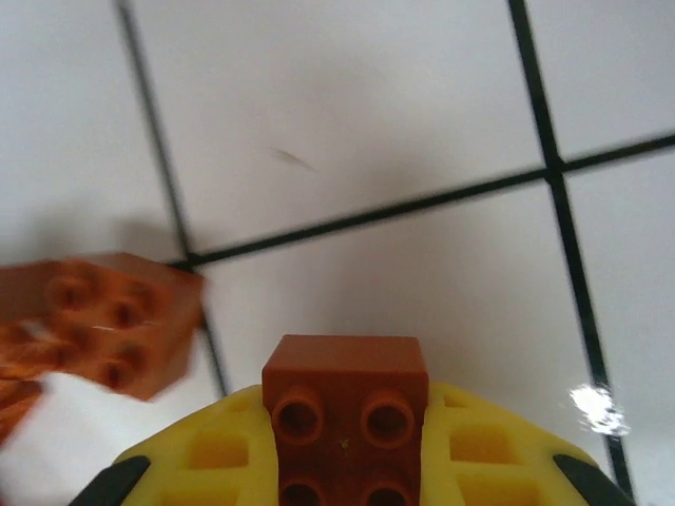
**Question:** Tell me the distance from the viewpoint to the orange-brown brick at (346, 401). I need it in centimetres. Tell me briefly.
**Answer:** It's 7.4cm away.

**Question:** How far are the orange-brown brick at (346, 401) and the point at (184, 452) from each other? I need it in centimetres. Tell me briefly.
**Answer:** Just about 2.8cm.

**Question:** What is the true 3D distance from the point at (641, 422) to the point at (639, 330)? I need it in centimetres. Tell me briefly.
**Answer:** Roughly 2.2cm in a straight line.

